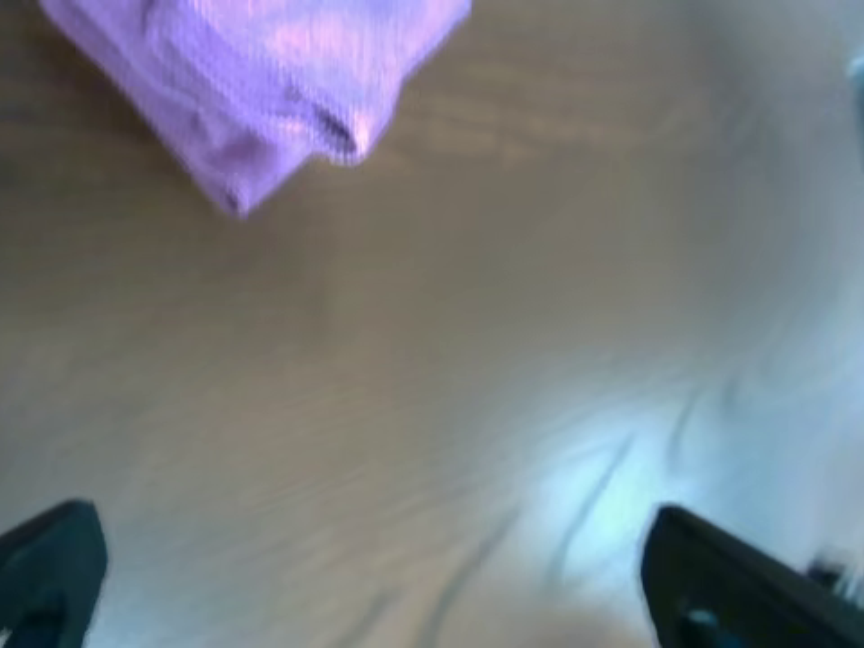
Measured left/right from the fingertips, the purple cloth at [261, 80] sits 33 mm to the left.
Aiming the end effector at the purple cloth requires, in the camera image, a move up.
Measured along the approach axis, the fingertips are short of the purple cloth by 129 mm.
